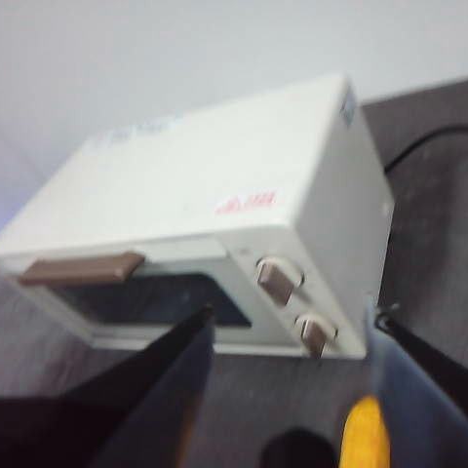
The gripper should point straight at the corn at 366,435. How far must it move in each in-plane direction? Tell me briefly.
Roughly 5.7 centimeters right and 19.6 centimeters down.

How far forward until the jaws are level with the corn at 366,435? Tell me briefly.
About 14.5 centimeters.

Compute the distance between the fingertips and the oven at 216,214. Tell me briefly.
19.8 centimeters, roughly.

